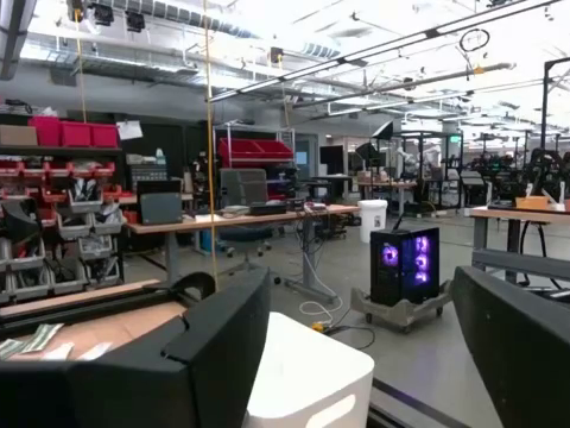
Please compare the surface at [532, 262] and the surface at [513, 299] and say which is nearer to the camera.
The surface at [513, 299] is the nearer one.
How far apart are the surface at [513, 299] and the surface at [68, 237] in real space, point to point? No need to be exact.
Straight line: 2.0 m.
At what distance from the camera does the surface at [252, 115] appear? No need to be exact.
5.0 m, roughly.
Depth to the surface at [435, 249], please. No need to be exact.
The surface at [435, 249] sits about 2.4 m away.
